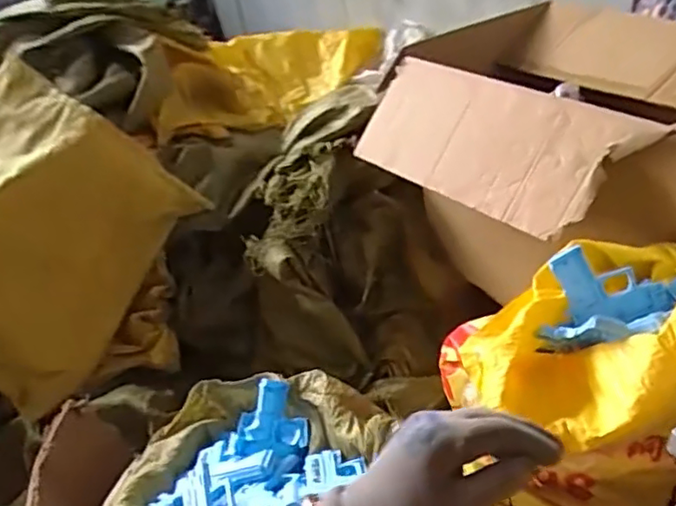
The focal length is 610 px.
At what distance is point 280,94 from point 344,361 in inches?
33.43

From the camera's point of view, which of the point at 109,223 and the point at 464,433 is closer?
the point at 464,433

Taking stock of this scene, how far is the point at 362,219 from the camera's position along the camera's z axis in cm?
120.4

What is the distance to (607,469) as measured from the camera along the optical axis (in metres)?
0.673

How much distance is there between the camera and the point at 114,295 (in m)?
1.297

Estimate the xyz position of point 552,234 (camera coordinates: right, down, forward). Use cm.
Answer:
(28.6, -2.6, 78.8)

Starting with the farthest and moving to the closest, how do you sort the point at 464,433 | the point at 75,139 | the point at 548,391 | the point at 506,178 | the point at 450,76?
1. the point at 75,139
2. the point at 450,76
3. the point at 506,178
4. the point at 548,391
5. the point at 464,433

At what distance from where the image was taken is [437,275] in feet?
4.093

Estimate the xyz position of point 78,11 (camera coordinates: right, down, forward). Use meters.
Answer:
(-0.497, -0.466, 1.364)

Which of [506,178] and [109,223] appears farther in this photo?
[109,223]

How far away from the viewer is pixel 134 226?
1.255 meters

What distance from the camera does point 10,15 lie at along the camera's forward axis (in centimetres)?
132.7

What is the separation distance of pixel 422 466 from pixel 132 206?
39.79 inches

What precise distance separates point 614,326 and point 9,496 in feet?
4.161

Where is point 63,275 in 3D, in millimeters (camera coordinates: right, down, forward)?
(-517, 50, 1268)

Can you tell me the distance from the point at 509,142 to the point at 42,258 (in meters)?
0.890

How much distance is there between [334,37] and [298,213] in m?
0.884

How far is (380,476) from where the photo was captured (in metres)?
0.363

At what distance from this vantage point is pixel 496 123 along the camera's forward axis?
0.918 metres

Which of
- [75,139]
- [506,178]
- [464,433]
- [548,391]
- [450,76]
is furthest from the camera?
[75,139]

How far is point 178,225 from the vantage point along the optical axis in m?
1.263

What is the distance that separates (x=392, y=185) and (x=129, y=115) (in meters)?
0.535

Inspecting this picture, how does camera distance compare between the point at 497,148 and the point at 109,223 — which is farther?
the point at 109,223
